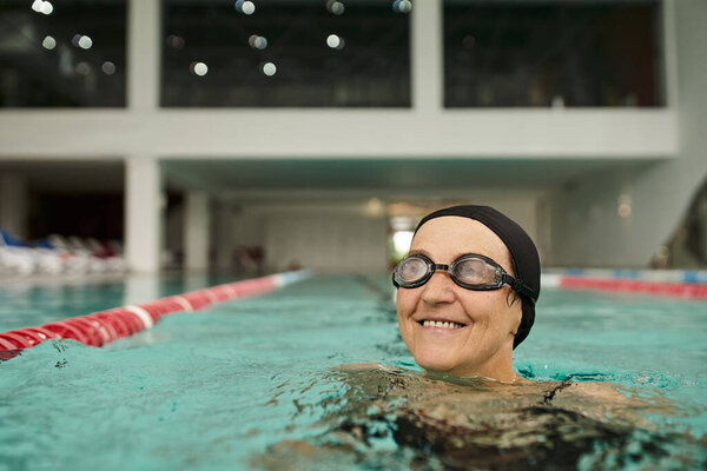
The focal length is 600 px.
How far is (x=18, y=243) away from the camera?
39.1 ft

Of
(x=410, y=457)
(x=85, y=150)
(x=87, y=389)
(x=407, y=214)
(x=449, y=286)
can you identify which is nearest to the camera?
(x=410, y=457)

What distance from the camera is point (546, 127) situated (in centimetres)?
1386

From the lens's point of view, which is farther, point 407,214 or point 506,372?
point 407,214

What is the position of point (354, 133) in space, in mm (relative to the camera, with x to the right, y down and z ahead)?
(14, -2370, 14039)

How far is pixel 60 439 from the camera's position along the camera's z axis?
1.42 metres

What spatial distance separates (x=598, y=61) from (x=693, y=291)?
31.8 ft

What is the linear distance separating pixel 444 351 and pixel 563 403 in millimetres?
347

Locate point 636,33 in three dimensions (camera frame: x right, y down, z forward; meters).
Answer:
(6.91, -4.93, 14.72)

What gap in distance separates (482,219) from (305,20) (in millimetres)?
14704

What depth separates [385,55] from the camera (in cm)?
1485

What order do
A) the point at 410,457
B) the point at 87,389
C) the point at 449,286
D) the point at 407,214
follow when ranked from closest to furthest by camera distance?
the point at 410,457 → the point at 449,286 → the point at 87,389 → the point at 407,214

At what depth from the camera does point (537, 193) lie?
23500mm

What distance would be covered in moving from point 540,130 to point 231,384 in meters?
13.0

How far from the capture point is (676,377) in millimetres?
2477

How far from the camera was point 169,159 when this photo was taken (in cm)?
1417

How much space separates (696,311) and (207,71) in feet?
40.9

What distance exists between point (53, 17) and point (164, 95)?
3.42 meters

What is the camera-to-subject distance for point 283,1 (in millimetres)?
14766

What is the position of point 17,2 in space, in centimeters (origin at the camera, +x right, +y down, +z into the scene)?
(-793, -549, 1423)

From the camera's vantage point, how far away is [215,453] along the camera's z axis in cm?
134

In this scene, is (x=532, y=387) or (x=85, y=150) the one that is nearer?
(x=532, y=387)

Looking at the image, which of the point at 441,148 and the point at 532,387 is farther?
the point at 441,148
